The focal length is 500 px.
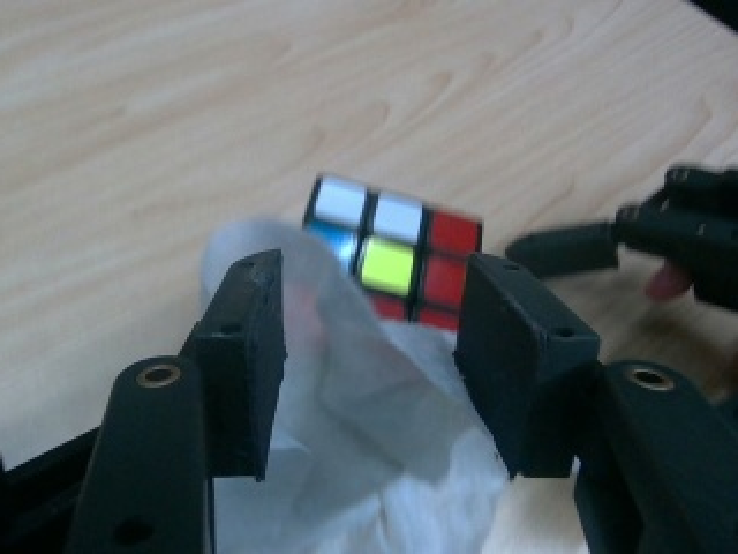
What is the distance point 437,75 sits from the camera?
0.286 meters

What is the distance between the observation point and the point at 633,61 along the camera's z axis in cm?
33.1

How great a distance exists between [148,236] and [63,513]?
0.156m

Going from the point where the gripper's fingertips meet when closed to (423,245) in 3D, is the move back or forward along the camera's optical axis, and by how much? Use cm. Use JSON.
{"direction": "forward", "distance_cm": 4.0}

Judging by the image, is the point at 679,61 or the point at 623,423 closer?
the point at 623,423

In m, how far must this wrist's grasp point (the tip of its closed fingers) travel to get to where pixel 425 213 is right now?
0.057

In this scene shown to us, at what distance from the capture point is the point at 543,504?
0.180 metres

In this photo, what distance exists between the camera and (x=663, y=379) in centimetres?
7.0

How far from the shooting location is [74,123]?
0.720ft

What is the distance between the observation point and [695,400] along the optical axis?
0.214 ft

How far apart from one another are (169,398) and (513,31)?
33.0 cm

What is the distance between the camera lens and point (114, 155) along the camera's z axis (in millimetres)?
215

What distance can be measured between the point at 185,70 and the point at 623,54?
272mm

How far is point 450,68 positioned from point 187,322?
8.18 inches

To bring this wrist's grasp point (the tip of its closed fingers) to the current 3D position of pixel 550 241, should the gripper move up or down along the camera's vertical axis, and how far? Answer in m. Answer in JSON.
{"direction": "up", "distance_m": 0.022}

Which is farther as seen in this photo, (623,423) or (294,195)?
(294,195)

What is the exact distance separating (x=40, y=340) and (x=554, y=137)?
0.262 meters

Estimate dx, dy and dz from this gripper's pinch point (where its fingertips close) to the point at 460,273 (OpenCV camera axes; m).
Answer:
(0.027, -0.009, 0.038)

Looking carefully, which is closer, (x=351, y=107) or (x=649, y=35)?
(x=351, y=107)

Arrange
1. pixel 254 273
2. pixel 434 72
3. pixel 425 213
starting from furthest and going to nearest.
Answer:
pixel 434 72, pixel 425 213, pixel 254 273

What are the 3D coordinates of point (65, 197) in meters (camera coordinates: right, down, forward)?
(-0.128, -0.034, 0.200)

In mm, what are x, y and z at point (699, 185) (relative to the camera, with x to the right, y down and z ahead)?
(117, -32, 187)

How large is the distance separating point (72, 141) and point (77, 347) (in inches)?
3.94

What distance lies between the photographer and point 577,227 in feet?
0.671

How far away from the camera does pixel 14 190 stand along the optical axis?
197 mm

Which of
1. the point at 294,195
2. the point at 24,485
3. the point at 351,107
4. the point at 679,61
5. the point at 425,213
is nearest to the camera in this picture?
the point at 24,485

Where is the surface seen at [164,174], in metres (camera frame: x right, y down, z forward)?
(-0.091, -0.046, 0.216)
